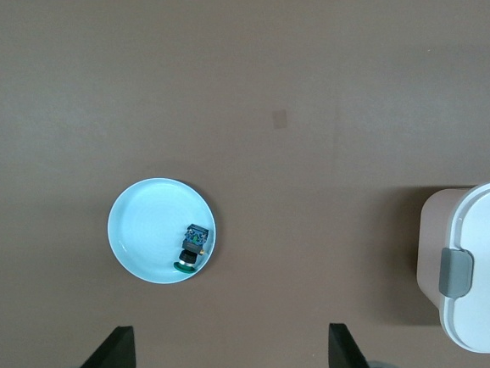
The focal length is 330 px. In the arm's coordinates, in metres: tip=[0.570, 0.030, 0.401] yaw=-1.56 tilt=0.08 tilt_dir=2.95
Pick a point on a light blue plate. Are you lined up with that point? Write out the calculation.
Light blue plate: at (151, 217)
Spot straight below the gripper: (252, 203)
Offset right in the image ≈ -0.176 m
Offset up in the image ≈ -0.020 m
Image right, in the arm's axes = (cos(yaw), sin(yaw)) = (cos(-1.56), sin(-1.56)) = (0.011, -1.000)
Image up, in the arm's axes = (-sin(yaw), cos(yaw)) = (1.000, 0.011)
Move = offset right × image right + offset up × image up = -0.176 × (0.011, -1.000) + (-0.020) × (1.000, 0.011) = (-0.022, 0.176) m
Target = tip + move = (0.570, 0.030) + (-0.022, 0.176) = (0.548, 0.206) m
Length of the move = √((-0.022)² + 0.176²) = 0.177 m
Lined up (within 0.02 m)? 0.177 ≥ 0.02, so no
